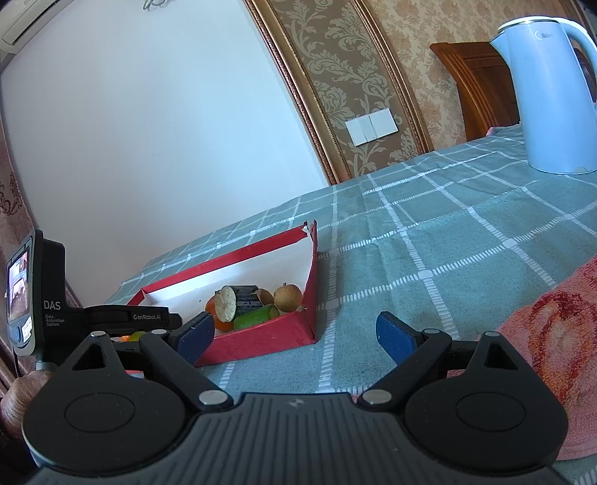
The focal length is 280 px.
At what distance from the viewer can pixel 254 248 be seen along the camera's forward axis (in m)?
0.388

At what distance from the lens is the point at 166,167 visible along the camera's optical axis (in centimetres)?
89.8

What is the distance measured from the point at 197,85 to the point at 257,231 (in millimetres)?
647

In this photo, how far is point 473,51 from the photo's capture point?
76.6 centimetres

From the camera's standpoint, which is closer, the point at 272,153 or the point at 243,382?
the point at 243,382

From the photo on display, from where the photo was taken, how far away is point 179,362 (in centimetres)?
7.0

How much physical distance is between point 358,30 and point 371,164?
1.644 feet

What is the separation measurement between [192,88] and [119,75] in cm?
33.7

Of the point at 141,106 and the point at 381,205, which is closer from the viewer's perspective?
the point at 381,205

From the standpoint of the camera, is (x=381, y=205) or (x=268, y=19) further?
(x=268, y=19)

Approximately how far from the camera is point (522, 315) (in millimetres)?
121

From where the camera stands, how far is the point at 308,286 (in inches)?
9.06

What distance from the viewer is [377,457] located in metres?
0.039

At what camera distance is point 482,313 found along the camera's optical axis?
15.7cm

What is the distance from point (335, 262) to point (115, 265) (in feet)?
3.363

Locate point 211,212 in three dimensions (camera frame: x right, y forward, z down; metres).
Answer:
(-0.303, 0.967, -0.130)

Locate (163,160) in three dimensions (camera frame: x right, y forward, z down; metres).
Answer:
(-0.474, 0.889, -0.317)

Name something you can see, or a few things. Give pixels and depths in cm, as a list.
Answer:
- teal checked cloth [429,239]: 27.3 cm
